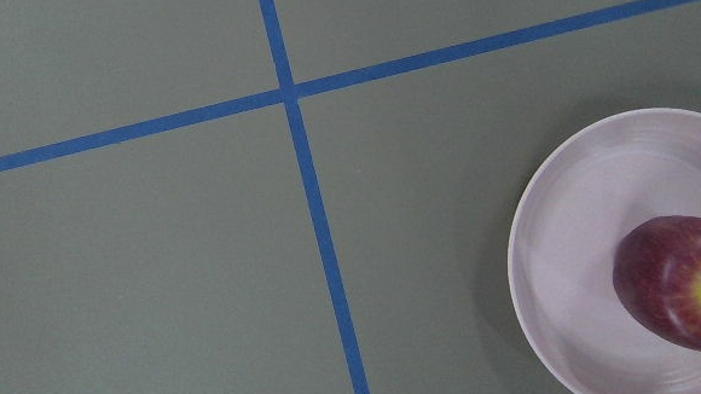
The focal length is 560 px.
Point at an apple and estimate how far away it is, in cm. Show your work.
Pixel: (656, 271)
Edges: (656, 218), (656, 334)
Size in the image = 334 - 218 = 116 px
True size ≈ 6.8 cm
Depth = focal length * true size / size in the image = 560 * 6.8 / 116 = 32.8 cm
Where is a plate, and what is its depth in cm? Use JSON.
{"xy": [626, 171], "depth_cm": 38.0}
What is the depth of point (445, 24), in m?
0.393
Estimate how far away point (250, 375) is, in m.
0.385
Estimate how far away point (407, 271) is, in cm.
38.7
